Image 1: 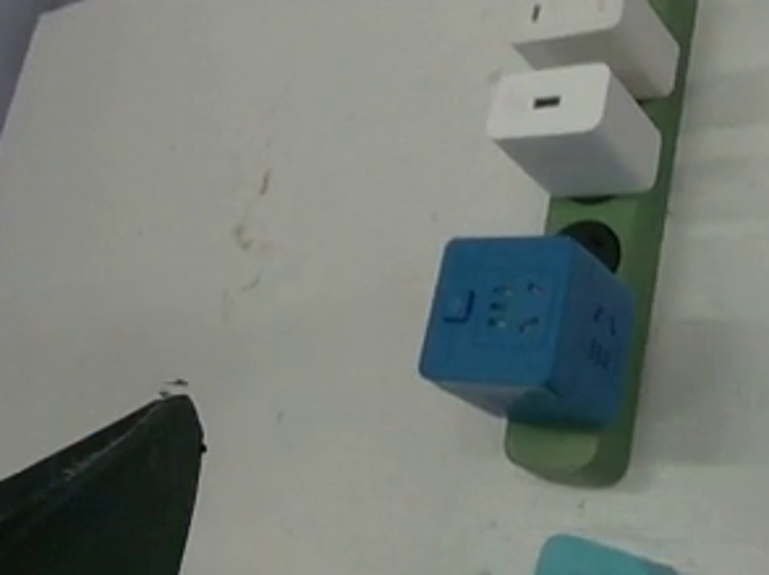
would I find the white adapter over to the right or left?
Right
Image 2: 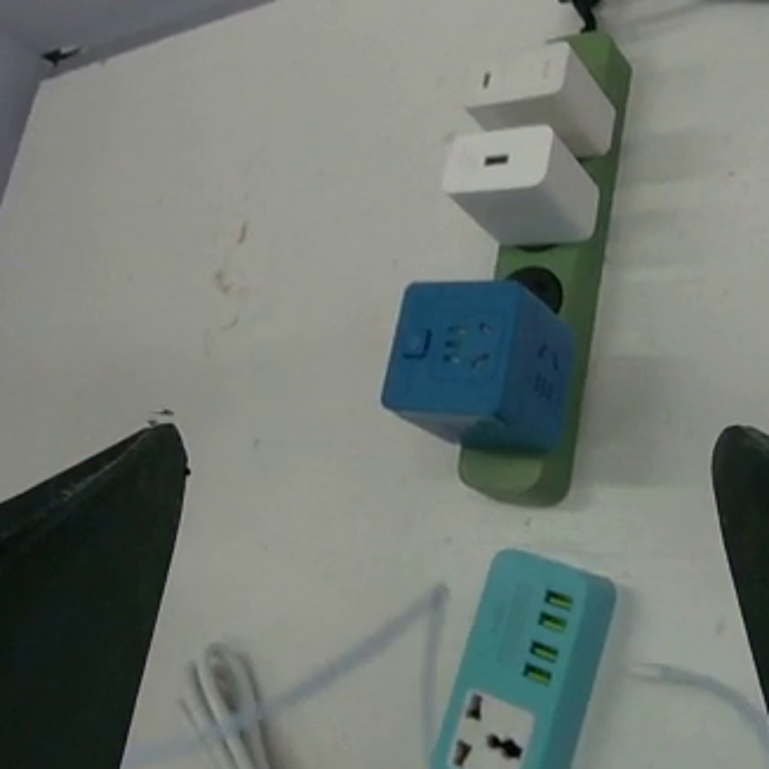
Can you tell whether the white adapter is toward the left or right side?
Right
